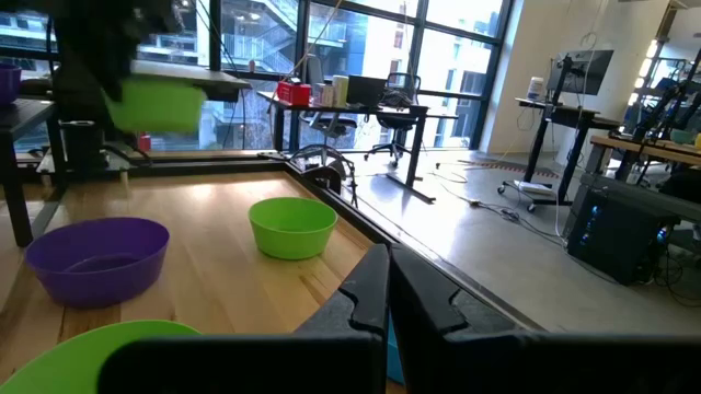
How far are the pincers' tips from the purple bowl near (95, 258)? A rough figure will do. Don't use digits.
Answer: forty-one centimetres
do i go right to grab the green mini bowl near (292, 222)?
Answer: no
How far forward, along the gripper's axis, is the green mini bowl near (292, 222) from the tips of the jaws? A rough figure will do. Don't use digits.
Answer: thirty-eight centimetres
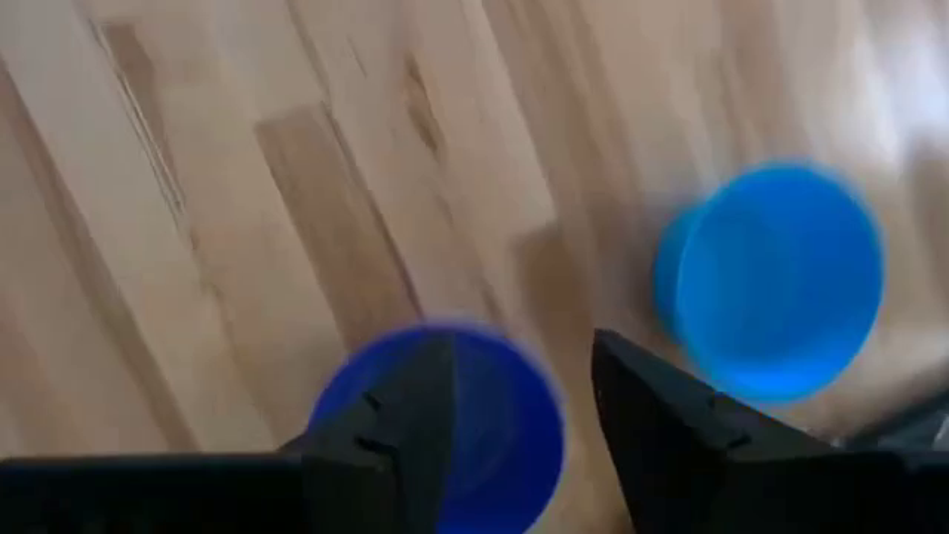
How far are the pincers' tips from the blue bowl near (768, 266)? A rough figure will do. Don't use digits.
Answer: twenty-three centimetres
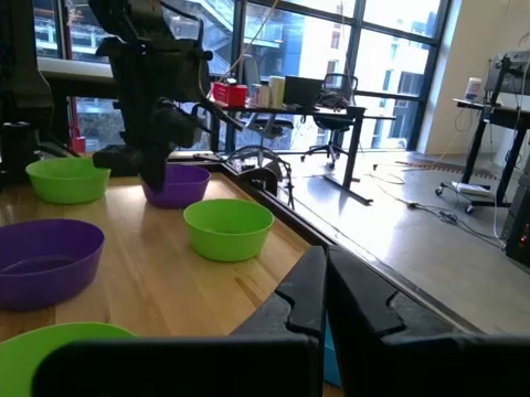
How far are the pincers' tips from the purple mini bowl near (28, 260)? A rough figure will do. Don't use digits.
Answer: forty-one centimetres
